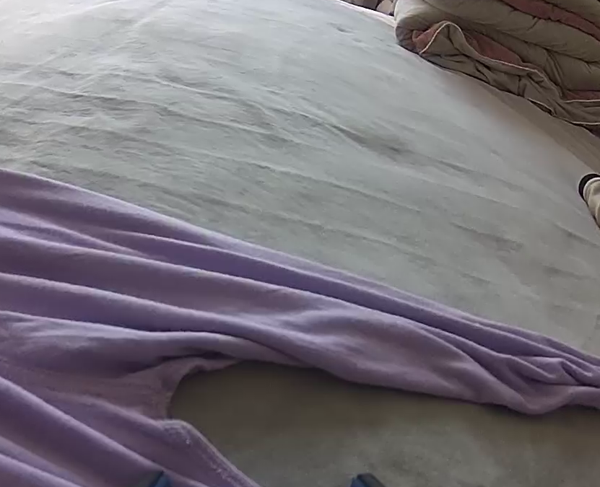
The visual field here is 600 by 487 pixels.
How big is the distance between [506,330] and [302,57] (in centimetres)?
49.9

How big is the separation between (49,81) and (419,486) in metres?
0.395

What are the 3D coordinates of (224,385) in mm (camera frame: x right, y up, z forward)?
(-27, -51, 189)

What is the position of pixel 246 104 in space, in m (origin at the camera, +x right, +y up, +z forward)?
(-0.043, 0.118, 0.443)

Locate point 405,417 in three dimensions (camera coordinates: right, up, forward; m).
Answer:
(0.042, -0.067, 0.202)

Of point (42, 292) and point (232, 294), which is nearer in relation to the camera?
point (42, 292)

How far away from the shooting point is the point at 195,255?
0.771 feet

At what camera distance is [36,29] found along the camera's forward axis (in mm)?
519

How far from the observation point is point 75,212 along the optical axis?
24.0 cm

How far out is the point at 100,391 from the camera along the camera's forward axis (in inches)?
6.52

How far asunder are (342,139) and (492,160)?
183mm

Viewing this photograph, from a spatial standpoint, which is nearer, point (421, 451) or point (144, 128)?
point (421, 451)

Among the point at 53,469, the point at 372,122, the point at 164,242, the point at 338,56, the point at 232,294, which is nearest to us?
the point at 53,469

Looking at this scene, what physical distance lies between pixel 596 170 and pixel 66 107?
26.97 inches

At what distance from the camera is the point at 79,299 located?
18.9 centimetres

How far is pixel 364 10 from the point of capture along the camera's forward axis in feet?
4.444

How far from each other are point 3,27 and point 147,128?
32.7 centimetres

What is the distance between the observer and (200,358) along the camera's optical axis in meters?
0.188

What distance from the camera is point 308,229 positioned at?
30.4cm

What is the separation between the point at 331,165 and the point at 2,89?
0.840ft

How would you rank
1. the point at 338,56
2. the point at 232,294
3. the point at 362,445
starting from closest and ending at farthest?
the point at 362,445 → the point at 232,294 → the point at 338,56

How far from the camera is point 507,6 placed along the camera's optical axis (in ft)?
2.960

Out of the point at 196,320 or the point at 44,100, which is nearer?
the point at 196,320
